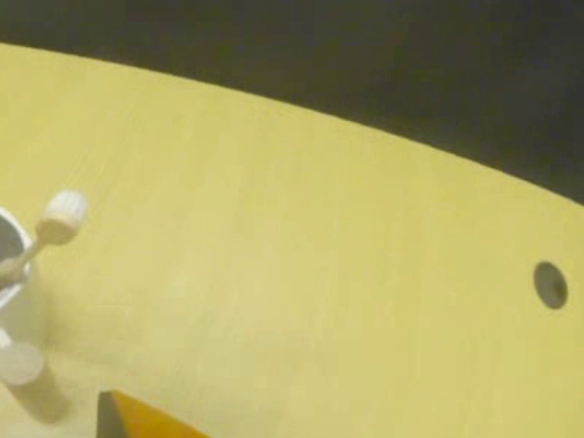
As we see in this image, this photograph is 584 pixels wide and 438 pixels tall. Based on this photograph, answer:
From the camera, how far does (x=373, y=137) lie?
48.0cm

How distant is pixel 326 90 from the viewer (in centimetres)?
51.3

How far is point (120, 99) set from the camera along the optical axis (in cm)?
43.1

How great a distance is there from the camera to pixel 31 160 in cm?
34.4

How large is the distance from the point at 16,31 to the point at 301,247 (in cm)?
47.6

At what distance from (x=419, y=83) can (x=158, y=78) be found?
280mm

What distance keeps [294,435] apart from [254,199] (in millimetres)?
197

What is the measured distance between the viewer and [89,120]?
397mm

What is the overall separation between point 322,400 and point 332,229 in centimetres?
14.6

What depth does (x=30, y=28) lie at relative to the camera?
1.656ft

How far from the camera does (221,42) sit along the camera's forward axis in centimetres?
49.3

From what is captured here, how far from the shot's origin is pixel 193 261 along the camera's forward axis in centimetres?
31.8

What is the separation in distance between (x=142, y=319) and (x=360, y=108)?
1.169 feet

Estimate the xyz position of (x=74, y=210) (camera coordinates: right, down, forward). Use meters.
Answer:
(-0.053, -0.003, 0.111)

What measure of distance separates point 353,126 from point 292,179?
12.3 centimetres

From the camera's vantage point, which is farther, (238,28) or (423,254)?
(238,28)

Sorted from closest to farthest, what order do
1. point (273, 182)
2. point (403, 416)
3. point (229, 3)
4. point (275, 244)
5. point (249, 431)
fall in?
point (249, 431)
point (403, 416)
point (275, 244)
point (273, 182)
point (229, 3)

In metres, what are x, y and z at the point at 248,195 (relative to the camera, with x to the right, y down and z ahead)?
(-0.034, -0.021, 0.376)

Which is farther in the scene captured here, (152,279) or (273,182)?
(273,182)

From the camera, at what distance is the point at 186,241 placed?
329mm

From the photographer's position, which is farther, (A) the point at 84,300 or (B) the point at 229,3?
(B) the point at 229,3

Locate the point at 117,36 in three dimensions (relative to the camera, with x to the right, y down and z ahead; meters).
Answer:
(-0.182, -0.242, 0.503)

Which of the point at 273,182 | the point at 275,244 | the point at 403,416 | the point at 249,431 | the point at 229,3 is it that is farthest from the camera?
the point at 229,3
